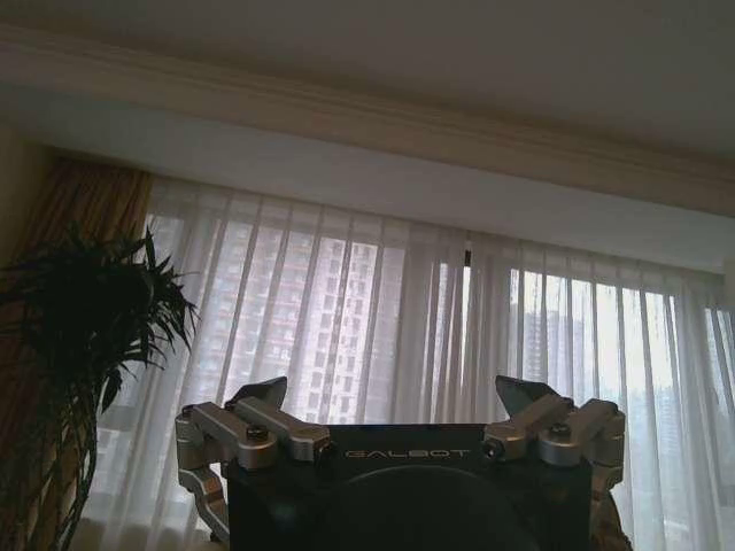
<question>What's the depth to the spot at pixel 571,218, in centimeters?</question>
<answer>Around 241.1 centimeters.</answer>
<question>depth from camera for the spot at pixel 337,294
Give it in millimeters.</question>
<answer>About 2702 millimeters from the camera.</answer>
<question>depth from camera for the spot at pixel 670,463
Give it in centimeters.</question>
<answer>Maybe 272.0 centimeters.</answer>
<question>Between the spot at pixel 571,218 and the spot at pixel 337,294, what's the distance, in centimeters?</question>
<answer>Just about 136.7 centimeters.</answer>
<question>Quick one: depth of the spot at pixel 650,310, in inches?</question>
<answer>Estimated at 118.7 inches.</answer>
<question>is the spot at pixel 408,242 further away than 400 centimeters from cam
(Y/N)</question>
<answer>N</answer>
